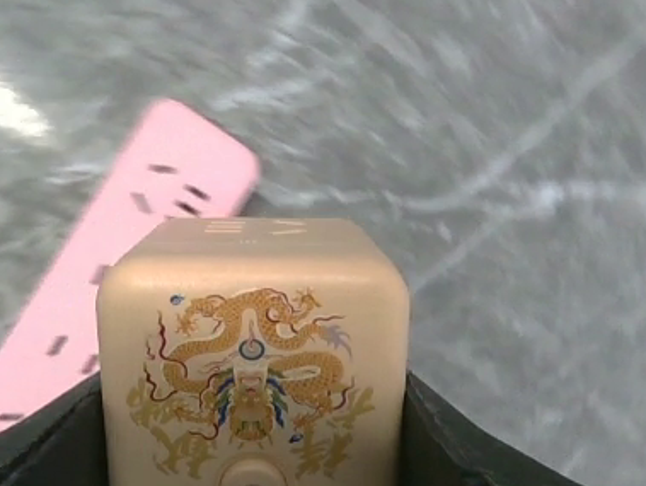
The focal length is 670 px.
Tell me how far into the scene the cube near (253, 358) sits, measured from the camera. (Unit: meters)
Approximately 0.116 m

The spot at (340, 2) is less than 0.2 m from camera, true?
No

distance from camera to the spot at (300, 232) in meters?
Approximately 0.143 m

